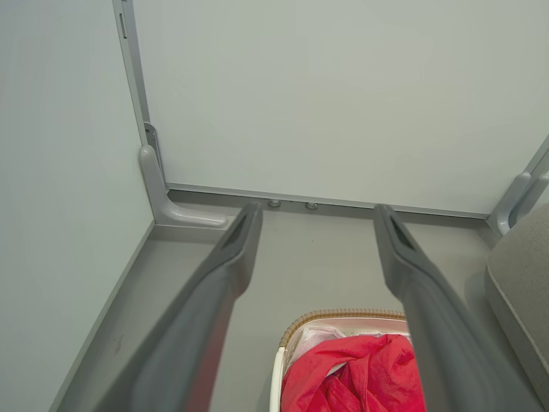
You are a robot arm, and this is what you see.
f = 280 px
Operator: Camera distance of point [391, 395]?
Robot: Point [391, 395] appears at a camera distance of 0.334 meters.
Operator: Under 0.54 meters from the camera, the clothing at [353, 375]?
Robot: Yes.
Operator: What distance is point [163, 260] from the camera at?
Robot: From where the picture was taken, point [163, 260] is about 0.650 meters away.
